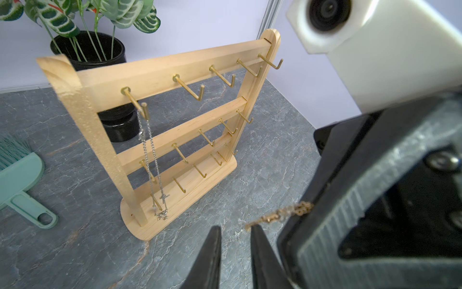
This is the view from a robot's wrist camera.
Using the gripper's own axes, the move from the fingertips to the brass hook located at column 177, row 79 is 47 mm to the left, 70 mm up and 83 mm forward.
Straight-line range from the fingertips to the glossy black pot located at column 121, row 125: 349 mm.
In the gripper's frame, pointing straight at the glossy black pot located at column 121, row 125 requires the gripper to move down.
